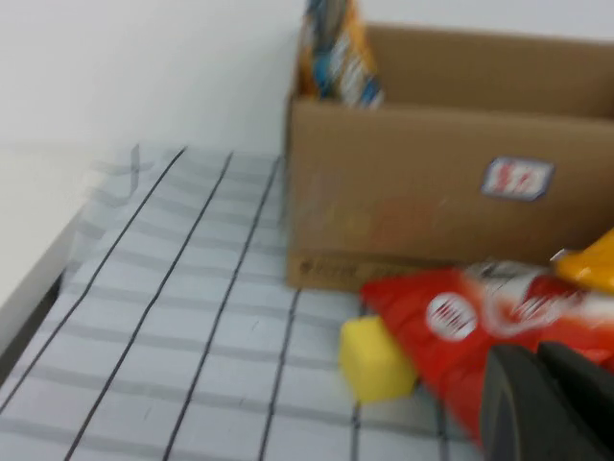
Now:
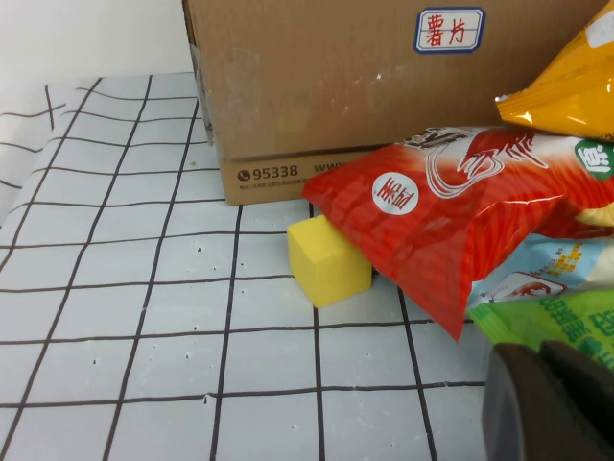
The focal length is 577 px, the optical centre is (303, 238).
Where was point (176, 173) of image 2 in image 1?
[242, 245]
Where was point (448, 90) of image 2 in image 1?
[508, 227]
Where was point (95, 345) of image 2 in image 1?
[149, 400]
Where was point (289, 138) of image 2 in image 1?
[356, 240]
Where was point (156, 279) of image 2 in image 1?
[213, 342]
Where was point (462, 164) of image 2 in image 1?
[519, 304]
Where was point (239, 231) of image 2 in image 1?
[294, 312]
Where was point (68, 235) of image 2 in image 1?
[140, 285]
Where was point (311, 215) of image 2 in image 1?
[363, 312]
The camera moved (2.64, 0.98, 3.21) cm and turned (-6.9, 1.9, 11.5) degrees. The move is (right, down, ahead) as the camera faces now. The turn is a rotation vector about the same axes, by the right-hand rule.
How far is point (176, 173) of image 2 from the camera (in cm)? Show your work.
In image 1: (242, 245)
Lens distortion: small
With the camera's turn undone = (242, 245) rotated by (6.9, -1.9, -11.5) degrees = (218, 190)
Disparity in x = 218 - 176 = 42 px
Pixels from centre = 218 - 303 = -85 px
Depth = (focal length × move right - pixels from centre × move ahead) / disparity = (577 × 2.64 - (-85) × 3.21) / 42 = (1523.28 - (-272.85)) / 42 = 1796.13 / 42 = 42.8 cm
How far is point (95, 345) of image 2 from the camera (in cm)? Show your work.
In image 1: (149, 400)
Lens distortion: small
With the camera's turn undone = (149, 400) rotated by (6.9, -1.9, -11.5) degrees = (161, 357)
Disparity in x = 161 - 95 = 66 px
Pixels from centre = 161 - 303 = -142 px
Depth = (focal length × move right - pixels from centre × move ahead) / disparity = (577 × 2.64 - (-142) × 3.21) / 66 = (1523.28 - (-455.82)) / 66 = 1979.1 / 66 = 30.0 cm
